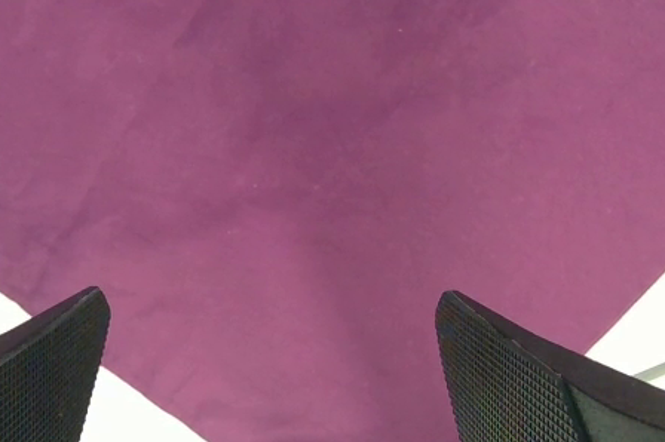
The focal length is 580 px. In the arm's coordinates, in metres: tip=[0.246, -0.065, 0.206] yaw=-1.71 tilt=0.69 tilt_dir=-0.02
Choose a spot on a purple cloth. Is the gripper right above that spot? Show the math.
Purple cloth: at (276, 104)
Where the gripper would land: (307, 199)
Error right in the image ≈ -0.018 m
Error up in the image ≈ 0.055 m
Image right, in the arm's axes = (cos(yaw), sin(yaw)) = (cos(-1.71), sin(-1.71)) = (-0.139, -0.990)
Image up, in the arm's axes = (-sin(yaw), cos(yaw)) = (0.990, -0.139)
Move = error right * image right + error up * image up = -0.018 * (-0.139, -0.990) + 0.055 * (0.990, -0.139) = (0.057, 0.010) m
Target = tip + move = (0.246, -0.065) + (0.057, 0.010) = (0.303, -0.055) m
Length of the move = sqrt(0.057^2 + 0.010^2) = 0.058 m
Lined up (within 0.02 m)? 0.058 >= 0.02, so no
